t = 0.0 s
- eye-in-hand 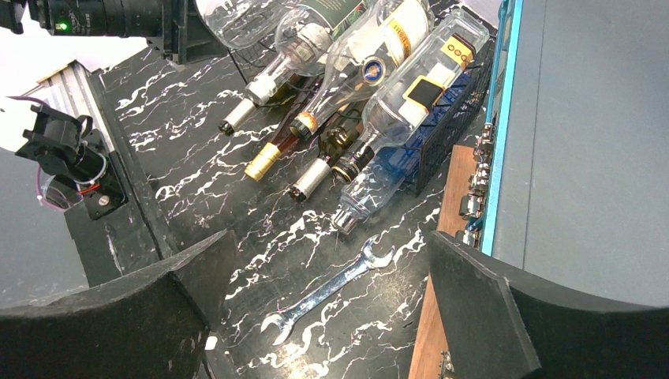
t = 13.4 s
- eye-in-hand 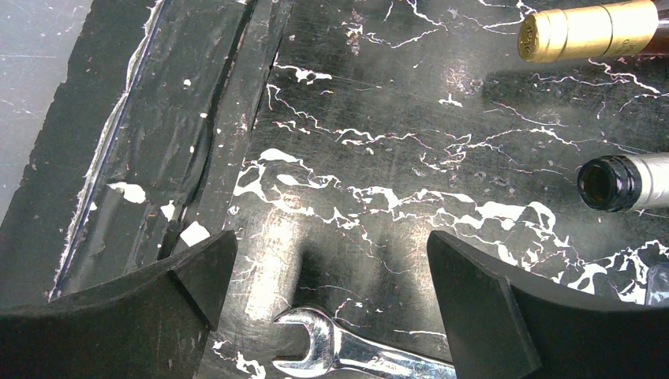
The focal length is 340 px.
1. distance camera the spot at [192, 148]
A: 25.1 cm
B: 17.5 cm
A
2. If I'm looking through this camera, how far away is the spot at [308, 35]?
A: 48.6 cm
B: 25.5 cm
B
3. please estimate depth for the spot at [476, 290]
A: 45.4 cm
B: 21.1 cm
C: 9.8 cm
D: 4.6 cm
C
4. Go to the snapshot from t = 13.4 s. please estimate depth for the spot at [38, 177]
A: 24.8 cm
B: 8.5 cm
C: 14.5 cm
A
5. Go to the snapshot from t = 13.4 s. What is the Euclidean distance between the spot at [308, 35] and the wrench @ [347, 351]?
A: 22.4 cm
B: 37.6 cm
A
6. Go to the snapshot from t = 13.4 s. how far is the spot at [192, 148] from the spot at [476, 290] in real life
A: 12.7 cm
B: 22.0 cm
B
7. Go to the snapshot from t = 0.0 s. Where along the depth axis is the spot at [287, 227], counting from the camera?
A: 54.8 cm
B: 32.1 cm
A
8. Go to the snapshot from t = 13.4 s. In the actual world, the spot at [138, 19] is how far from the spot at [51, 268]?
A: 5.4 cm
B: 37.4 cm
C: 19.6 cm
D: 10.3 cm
C
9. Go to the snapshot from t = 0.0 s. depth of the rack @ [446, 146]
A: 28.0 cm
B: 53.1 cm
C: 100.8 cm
B
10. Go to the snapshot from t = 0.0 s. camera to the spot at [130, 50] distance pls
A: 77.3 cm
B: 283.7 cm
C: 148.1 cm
A
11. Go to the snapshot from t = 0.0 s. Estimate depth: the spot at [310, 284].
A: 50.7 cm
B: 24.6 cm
A
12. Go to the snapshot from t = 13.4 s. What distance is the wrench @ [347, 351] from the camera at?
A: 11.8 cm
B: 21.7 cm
B
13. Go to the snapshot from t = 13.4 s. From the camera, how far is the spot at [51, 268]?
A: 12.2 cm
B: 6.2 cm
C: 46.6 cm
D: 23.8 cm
D
